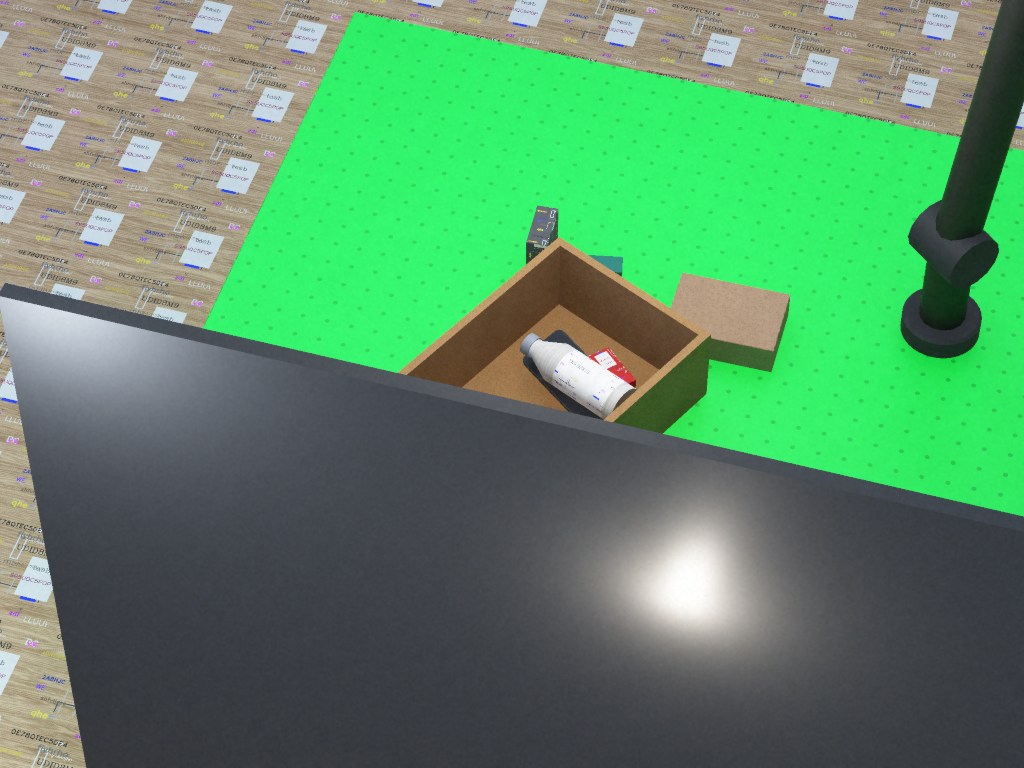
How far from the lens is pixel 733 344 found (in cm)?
413.0

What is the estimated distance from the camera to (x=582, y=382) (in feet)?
13.178

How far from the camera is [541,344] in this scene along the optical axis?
4066mm

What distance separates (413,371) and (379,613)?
1.388 ft

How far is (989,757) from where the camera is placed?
355.0 cm

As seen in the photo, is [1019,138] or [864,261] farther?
[1019,138]

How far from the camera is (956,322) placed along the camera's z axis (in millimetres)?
4148

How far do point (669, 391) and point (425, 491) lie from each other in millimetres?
631

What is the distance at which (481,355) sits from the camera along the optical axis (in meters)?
4.126

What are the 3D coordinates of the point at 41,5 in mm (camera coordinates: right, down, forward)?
(-840, -676, 5564)

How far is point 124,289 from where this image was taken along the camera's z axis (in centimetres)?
512.5

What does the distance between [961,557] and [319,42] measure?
8.142ft

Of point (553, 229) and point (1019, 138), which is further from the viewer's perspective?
point (1019, 138)

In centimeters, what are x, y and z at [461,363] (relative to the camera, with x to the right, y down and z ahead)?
(-6.6, -2.7, 409.3)

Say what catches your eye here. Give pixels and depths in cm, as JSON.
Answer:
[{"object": "box", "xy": [735, 319], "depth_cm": 415.4}]

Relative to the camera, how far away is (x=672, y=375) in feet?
13.154

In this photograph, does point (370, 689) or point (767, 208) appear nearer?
point (370, 689)

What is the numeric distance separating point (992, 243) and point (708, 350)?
392 mm
